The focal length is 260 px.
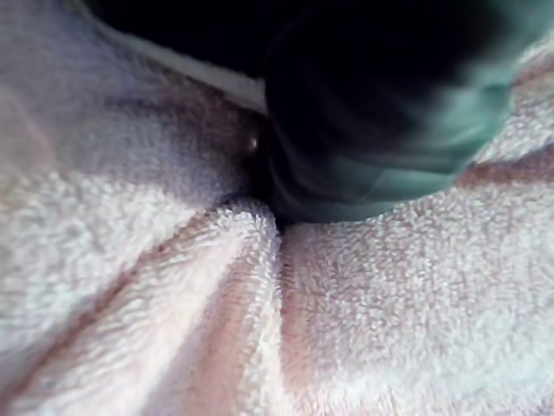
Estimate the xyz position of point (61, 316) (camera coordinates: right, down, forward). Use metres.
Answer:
(-0.053, 0.024, 0.061)

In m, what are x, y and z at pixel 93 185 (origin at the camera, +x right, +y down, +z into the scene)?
(-0.050, -0.008, 0.069)

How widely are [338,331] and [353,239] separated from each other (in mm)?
26

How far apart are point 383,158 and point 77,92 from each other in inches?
3.49

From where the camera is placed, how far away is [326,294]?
7.4 centimetres

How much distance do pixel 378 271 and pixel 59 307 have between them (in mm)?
80

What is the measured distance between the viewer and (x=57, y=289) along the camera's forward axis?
0.061 m

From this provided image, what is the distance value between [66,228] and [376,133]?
0.078 m

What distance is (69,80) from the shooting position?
0.248 feet

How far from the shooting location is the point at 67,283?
2.44 inches

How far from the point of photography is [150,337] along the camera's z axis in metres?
0.066

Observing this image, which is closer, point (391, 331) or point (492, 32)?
point (492, 32)

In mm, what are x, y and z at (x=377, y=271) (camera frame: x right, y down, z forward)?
(26, 15, 73)

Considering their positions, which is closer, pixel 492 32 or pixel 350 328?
pixel 492 32

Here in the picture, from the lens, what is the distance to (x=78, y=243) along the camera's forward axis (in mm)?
64

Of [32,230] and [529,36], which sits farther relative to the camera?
[32,230]

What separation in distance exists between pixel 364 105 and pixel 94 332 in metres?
0.081

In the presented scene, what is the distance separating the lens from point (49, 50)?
75 millimetres

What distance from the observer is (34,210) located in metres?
0.063

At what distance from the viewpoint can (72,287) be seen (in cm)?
6.2
